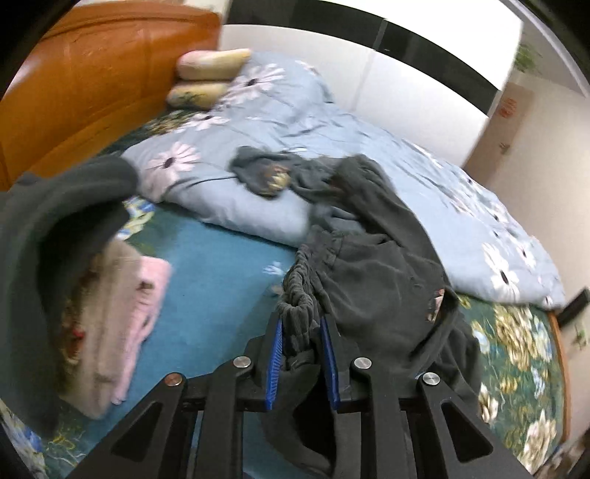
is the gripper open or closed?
partly open
Between the light blue flowered duvet seen at (x=369, y=147) and the floral bedspread seen at (x=221, y=280), what's closest to the camera?
the floral bedspread
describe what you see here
a black gripper with blue-edged fingers is reaching over a bed at a crumpled dark grey garment, with a light blue flowered duvet behind it and some folded clothes on the left.
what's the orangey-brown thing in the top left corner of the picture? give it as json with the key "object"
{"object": "wooden headboard"}
